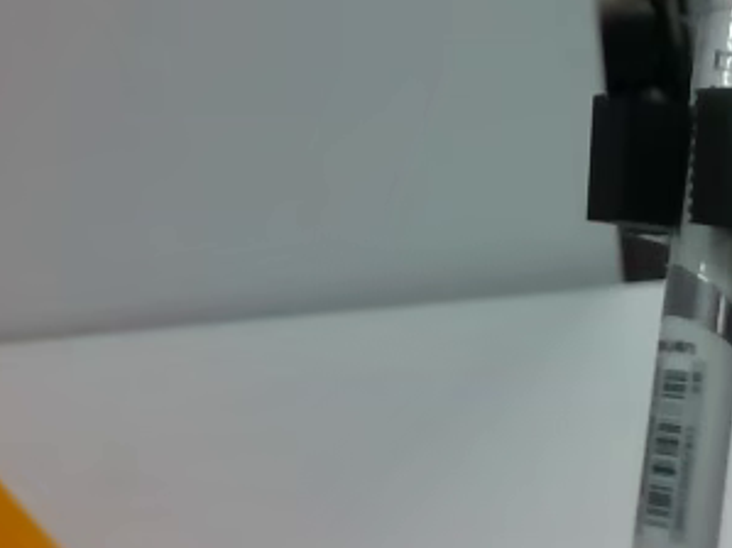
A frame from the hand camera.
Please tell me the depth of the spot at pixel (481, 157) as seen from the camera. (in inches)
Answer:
Approximately 28.6 inches.
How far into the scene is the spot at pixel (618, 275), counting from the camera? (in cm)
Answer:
Maybe 74.9 centimetres.
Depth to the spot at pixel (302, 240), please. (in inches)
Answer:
The spot at pixel (302, 240) sits about 29.6 inches away.
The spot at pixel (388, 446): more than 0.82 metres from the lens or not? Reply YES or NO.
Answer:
NO
